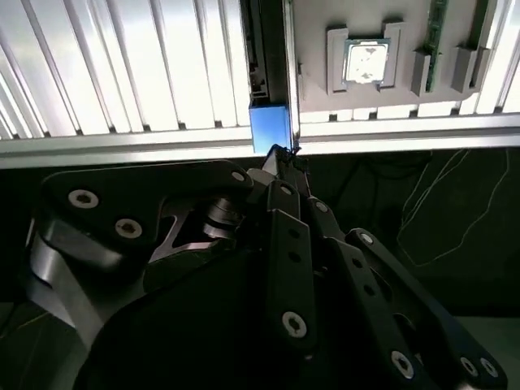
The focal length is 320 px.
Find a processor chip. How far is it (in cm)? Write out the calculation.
Position in the image: (366, 56)
Endpoints: (366, 40), (366, 83)
Size in the image = 83 - 40 = 43 px
Actual size: about 3.5 cm
Depth = focal length * actual size / size in the image = 320 * 3.5 / 43 = 26.0 cm
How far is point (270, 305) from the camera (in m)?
0.066
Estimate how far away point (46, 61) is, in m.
0.315
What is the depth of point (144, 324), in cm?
5.8
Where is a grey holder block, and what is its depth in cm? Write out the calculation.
Position in the image: (472, 61)
Endpoints: (467, 91), (473, 50)
Size in the image = sqrt((473 - 467)^2 + (91 - 50)^2) = 41 px
Actual size: about 3.3 cm
Depth = focal length * actual size / size in the image = 320 * 3.3 / 41 = 25.8 cm
